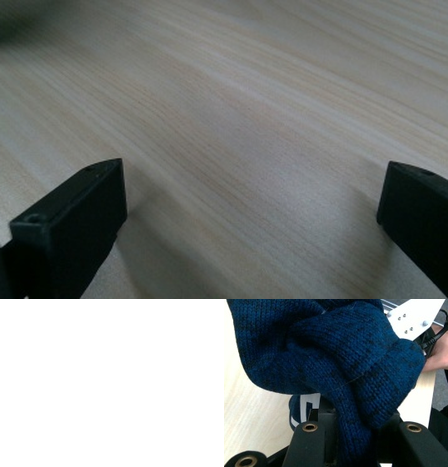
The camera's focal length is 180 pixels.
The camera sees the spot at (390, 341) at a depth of 8.0 cm.
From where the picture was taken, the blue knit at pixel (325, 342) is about 7.9 cm away.
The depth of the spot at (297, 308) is 8.5 cm.
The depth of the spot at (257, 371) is 9.4 cm.
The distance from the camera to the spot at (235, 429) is 27.4 cm.
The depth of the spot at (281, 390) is 10.2 cm.
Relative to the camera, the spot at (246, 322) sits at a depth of 8.3 cm.
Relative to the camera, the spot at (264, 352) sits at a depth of 9.1 cm.
